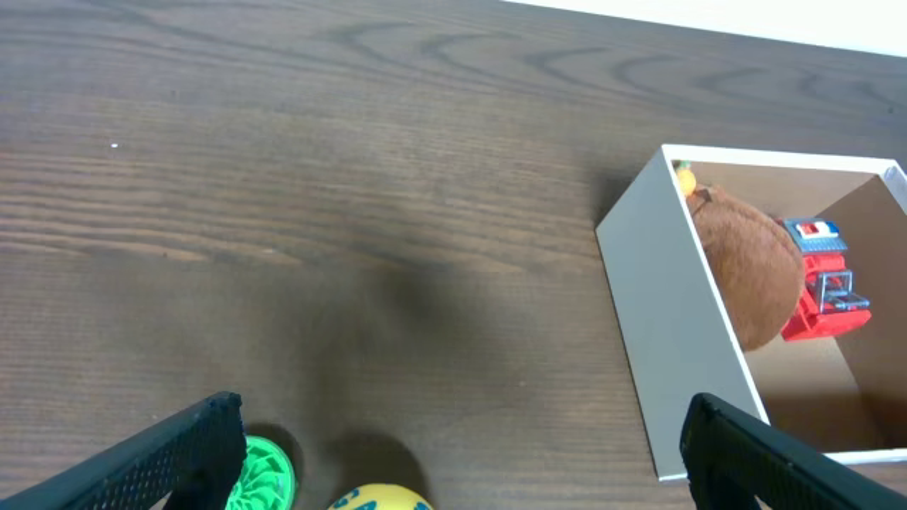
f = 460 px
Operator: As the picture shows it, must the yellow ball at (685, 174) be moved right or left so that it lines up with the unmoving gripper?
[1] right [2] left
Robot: [2]
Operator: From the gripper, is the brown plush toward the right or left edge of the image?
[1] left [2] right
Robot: [2]
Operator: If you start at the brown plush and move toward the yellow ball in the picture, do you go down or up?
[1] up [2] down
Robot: [1]
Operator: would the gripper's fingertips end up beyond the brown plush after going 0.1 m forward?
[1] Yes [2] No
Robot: [2]
